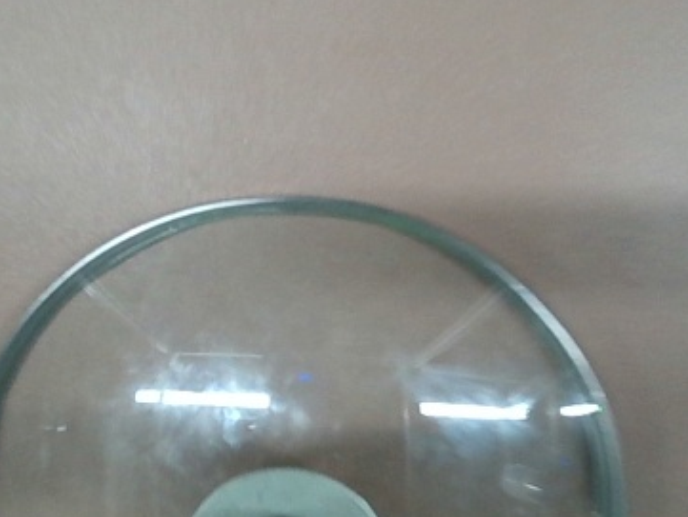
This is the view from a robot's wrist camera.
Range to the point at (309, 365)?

Close to 25.9 cm.

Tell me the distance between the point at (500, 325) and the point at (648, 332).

I get 5.3 cm.

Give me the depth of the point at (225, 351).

Roughly 25.9 cm.

